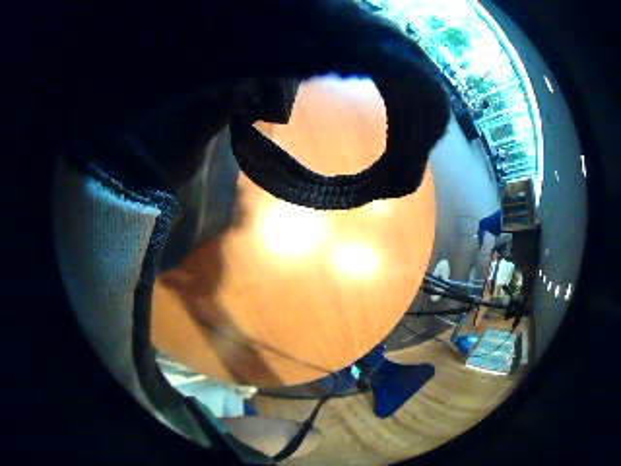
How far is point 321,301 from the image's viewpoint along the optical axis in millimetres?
243

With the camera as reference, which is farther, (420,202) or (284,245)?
(420,202)

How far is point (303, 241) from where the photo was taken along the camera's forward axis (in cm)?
24.5

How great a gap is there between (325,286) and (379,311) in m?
0.16

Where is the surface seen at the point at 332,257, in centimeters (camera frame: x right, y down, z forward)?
(3.1, 5.9, 25.7)

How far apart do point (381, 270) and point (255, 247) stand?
9.97 inches

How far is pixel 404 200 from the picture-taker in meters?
0.32

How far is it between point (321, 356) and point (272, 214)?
307mm

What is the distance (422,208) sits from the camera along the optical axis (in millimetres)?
345

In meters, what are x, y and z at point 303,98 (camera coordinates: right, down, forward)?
(-0.026, -0.284, 0.261)

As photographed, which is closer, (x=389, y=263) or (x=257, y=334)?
(x=257, y=334)

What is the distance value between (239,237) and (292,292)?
0.404 ft

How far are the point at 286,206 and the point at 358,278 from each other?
19.1 centimetres

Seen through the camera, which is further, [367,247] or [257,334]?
[367,247]

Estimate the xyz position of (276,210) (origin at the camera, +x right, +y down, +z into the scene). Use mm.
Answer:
(-63, -22, 234)

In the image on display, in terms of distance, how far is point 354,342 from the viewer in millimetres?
263

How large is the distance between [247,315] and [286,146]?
0.983 ft

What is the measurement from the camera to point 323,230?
255mm

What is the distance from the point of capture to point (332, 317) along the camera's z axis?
0.25 m

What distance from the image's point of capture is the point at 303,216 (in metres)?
0.25

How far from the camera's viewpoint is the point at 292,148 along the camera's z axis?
0.24m
